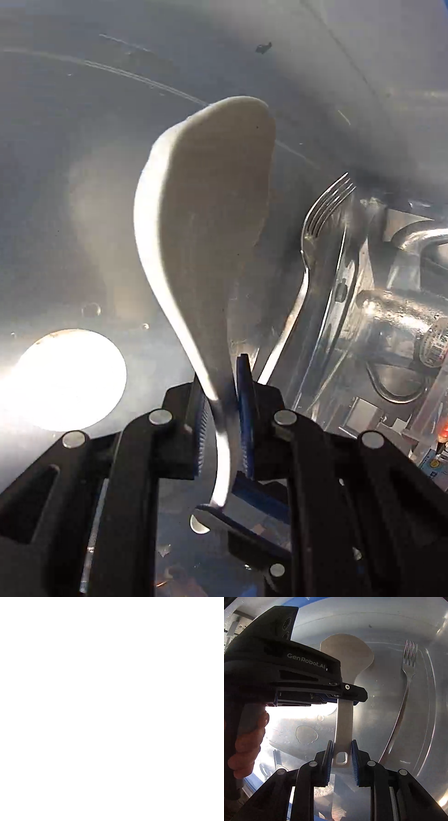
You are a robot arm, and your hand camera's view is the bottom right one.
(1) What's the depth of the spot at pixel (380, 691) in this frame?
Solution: 156 millimeters
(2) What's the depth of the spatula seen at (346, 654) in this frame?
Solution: 136 millimeters
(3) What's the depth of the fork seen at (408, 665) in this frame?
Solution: 136 millimeters
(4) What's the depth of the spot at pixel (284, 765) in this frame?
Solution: 237 millimeters
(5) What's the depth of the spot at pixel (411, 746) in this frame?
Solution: 133 millimeters
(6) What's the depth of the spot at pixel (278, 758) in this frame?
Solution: 246 millimeters
